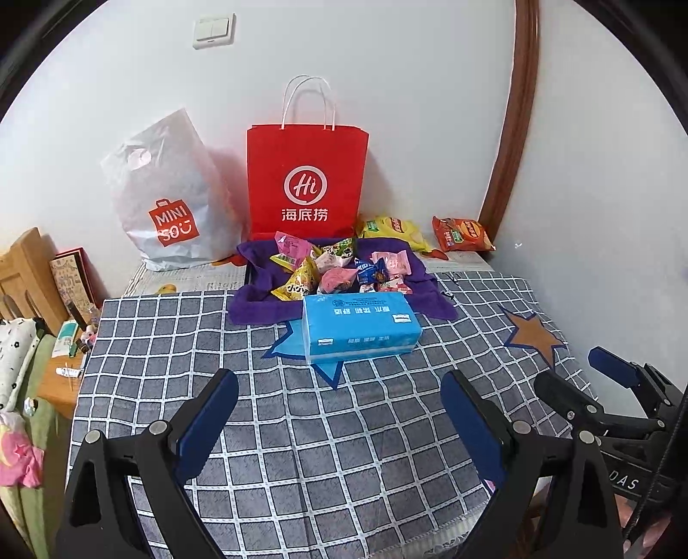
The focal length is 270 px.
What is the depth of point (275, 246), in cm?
53.8
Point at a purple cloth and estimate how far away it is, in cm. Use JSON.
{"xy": [253, 305], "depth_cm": 38.0}
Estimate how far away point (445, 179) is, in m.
0.652
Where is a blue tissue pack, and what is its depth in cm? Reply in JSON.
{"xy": [361, 329], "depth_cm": 33.8}
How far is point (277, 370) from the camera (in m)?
0.338
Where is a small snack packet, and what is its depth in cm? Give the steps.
Position in the image: (339, 269)
Edges: (321, 279), (352, 282)
Span in pixels = sqrt((352 - 321)^2 + (282 - 279)^2) = 31 px
Real span: about 5.0 cm
Distance = focal length * real span / span in pixels = 270 * 5.0 / 31 = 43.5 cm
